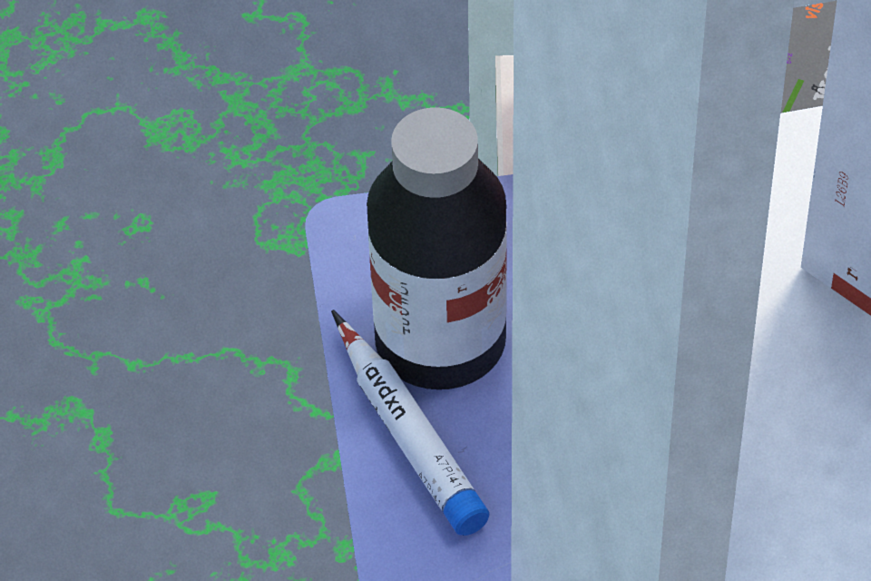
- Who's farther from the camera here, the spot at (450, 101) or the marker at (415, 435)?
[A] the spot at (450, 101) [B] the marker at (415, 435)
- [A]
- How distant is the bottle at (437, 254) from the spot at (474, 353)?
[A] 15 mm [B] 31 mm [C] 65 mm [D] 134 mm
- [C]
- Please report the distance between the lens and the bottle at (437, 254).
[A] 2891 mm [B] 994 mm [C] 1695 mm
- [B]
